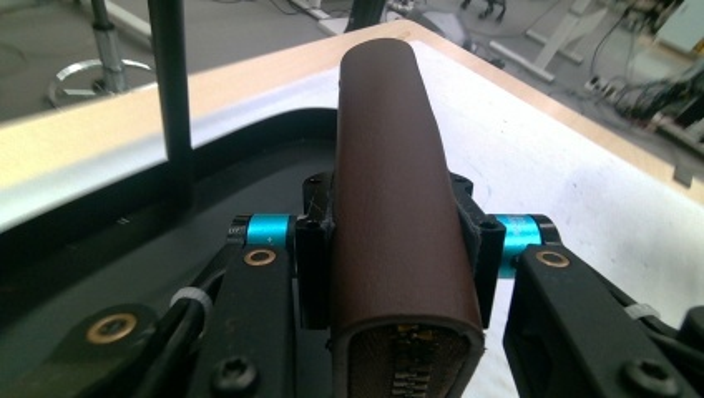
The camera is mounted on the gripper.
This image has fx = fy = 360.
Comparing the spot at pixel (60,174) and the spot at pixel (444,48), the smaller distance from the camera belongs to the spot at pixel (60,174).
Of the spot at pixel (528,125) and the spot at pixel (112,314), the one sitting further away is the spot at pixel (528,125).
From where the picture was taken, the spot at pixel (191,254) is about 0.192 metres away.
As the crow flies, the spot at pixel (444,48) to the spot at pixel (528,125) is 0.187 metres.
The spot at pixel (112,314) lies at a distance from the spot at pixel (191,254) of about 0.140 metres.
